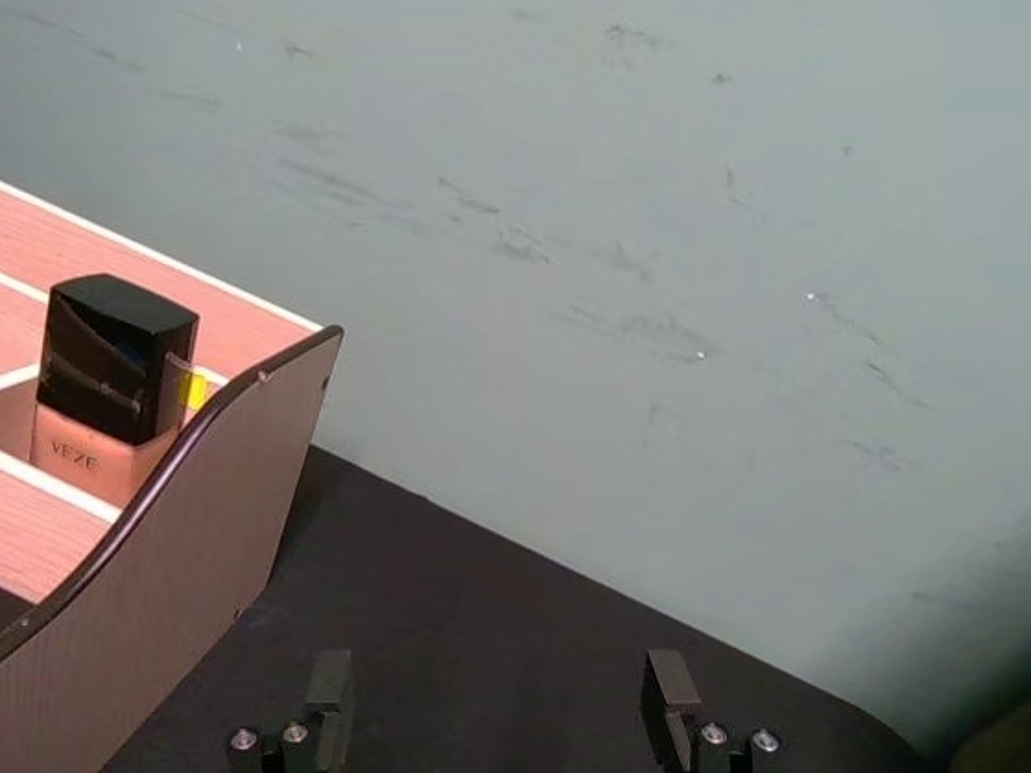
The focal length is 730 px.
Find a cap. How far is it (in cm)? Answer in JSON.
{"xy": [115, 362], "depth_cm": 21.7}
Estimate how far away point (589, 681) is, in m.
0.374
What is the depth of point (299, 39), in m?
0.408
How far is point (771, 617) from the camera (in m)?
0.454
